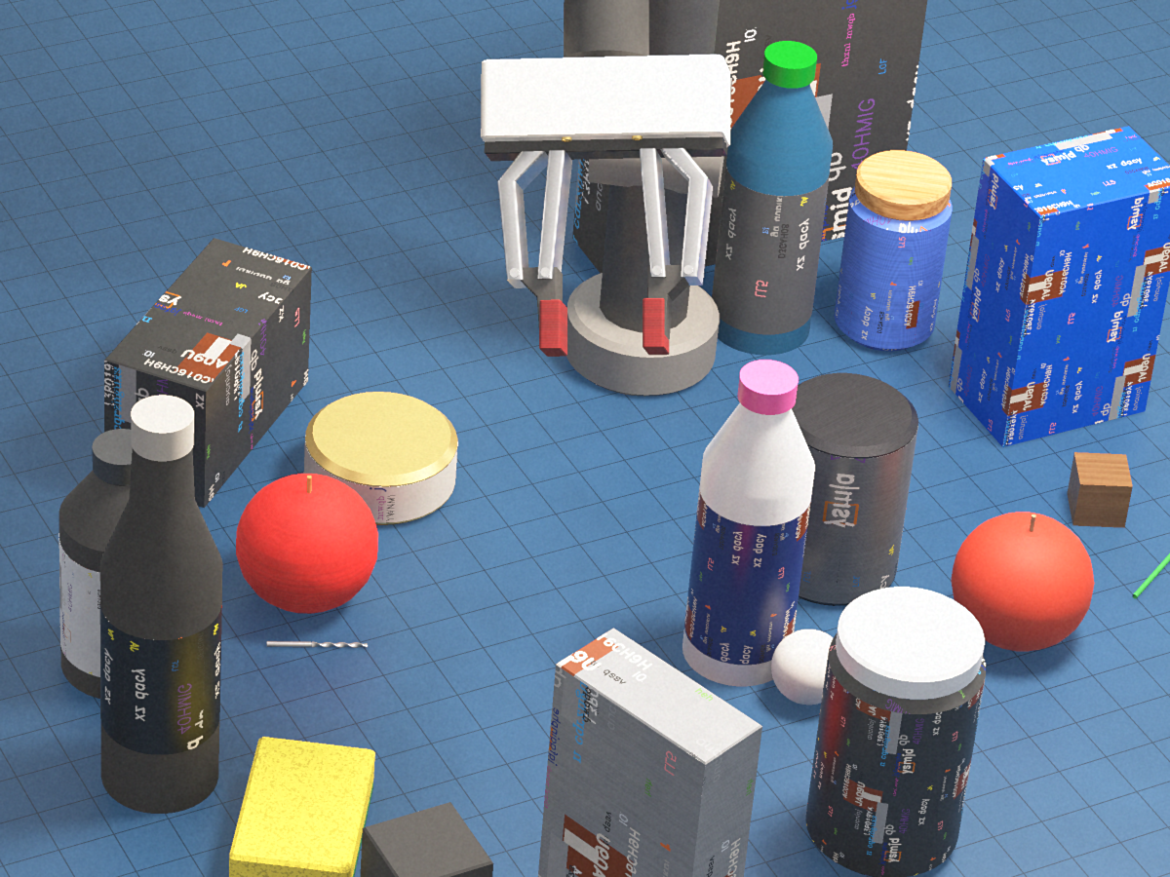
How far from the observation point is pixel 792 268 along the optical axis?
7.801ft

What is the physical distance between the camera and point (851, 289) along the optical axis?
2.405 m

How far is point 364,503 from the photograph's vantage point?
218.2 cm

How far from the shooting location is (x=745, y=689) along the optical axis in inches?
85.41

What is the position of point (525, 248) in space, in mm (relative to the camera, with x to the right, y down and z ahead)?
(-29, -92, 1968)

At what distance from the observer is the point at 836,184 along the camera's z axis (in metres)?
2.488

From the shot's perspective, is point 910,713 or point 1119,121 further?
point 1119,121

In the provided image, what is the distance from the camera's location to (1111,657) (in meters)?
2.212

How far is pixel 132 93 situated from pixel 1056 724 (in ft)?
2.566

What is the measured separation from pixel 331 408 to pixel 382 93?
388 mm

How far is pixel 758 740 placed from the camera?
186.9cm

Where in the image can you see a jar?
(896, 732)

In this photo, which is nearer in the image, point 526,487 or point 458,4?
point 526,487

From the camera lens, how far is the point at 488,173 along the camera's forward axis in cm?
254.6

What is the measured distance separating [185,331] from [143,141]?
1.073 ft

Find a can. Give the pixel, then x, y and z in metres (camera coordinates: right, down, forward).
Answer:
(854, 483), at (0.144, 0.024, 2.174)

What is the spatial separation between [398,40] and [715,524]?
65.6 cm

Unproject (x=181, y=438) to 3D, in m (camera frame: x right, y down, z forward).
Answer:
(-0.192, 0.000, 1.941)

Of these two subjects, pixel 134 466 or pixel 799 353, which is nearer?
pixel 134 466
